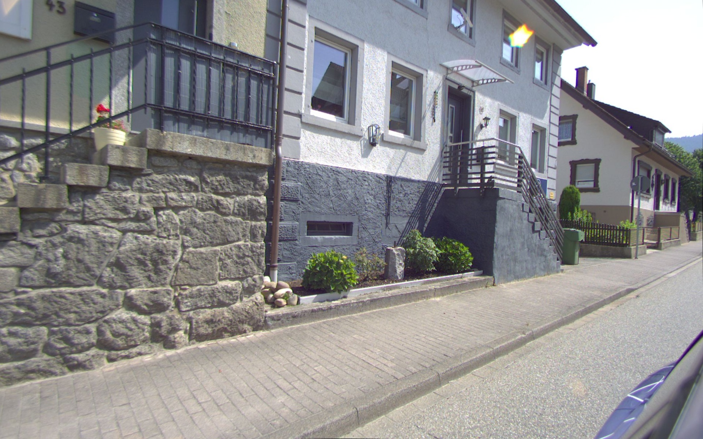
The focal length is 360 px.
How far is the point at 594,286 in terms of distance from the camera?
7.32 meters

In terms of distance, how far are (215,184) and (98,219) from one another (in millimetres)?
1044

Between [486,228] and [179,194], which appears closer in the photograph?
[179,194]

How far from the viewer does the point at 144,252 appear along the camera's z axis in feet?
10.7

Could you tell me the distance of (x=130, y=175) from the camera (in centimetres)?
318

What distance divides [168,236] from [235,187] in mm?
803

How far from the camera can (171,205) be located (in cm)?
342

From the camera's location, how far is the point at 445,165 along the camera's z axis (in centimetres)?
798

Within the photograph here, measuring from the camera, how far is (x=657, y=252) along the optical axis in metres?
14.5

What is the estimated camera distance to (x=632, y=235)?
13409 millimetres

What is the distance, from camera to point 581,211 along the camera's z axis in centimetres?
1532

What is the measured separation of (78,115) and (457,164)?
646 centimetres

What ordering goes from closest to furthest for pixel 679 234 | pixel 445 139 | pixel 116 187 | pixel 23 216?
pixel 23 216 → pixel 116 187 → pixel 445 139 → pixel 679 234

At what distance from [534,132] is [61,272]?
1210 centimetres

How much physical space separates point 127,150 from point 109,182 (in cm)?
30

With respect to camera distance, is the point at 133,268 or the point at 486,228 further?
the point at 486,228

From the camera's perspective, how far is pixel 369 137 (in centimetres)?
668

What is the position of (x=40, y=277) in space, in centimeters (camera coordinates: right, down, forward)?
(-237, 46, 281)

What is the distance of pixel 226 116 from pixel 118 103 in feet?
4.76

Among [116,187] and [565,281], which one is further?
[565,281]

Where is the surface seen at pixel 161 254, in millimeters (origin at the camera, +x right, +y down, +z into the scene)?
(-1703, 344, 3340)

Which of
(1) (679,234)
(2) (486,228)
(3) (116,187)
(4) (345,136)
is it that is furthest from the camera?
(1) (679,234)

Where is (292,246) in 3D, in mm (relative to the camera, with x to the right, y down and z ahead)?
(-848, 470, 5635)
